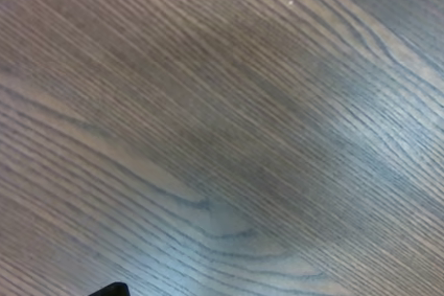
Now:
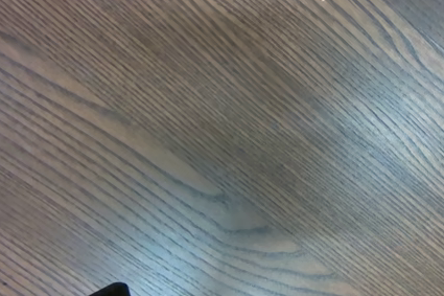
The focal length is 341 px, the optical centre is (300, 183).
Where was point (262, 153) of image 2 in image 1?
[242, 157]
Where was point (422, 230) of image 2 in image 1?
[407, 225]
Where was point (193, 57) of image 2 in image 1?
[168, 67]
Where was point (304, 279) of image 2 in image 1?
[293, 281]
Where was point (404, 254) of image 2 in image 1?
[391, 250]
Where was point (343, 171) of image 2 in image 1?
[323, 170]
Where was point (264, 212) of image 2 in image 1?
[248, 216]
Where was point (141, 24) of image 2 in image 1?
[115, 39]
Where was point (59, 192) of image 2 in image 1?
[45, 208]
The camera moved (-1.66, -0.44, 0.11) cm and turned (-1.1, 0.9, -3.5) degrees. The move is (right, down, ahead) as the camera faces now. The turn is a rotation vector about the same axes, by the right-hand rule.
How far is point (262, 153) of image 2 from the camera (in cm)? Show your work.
In image 1: (242, 157)
Lens distortion: small
With the camera's turn undone = (242, 157) rotated by (1.1, -0.9, 3.5) degrees = (238, 147)
Shift in x = 238 - 262 = -24 px
Pixels from centre = 238 - 300 = -62 px
Depth = (focal length * move right - pixels from centre * move ahead) / shift = (341 * (-1.66) - (-62) * 0.11) / (-24) = (-566.06 - (-6.82)) / (-24) = -559.24 / (-24) = 23.3 cm
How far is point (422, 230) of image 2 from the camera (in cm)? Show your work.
In image 1: (407, 225)
Lens distortion: small
With the camera's turn undone = (407, 225) rotated by (1.1, -0.9, 3.5) degrees = (398, 224)
Shift in x = 398 - 422 = -24 px
Pixels from centre = 398 - 300 = 98 px
Depth = (focal length * move right - pixels from centre * move ahead) / shift = (341 * (-1.66) - 98 * 0.11) / (-24) = (-566.06 - 10.78) / (-24) = -576.84 / (-24) = 24.0 cm
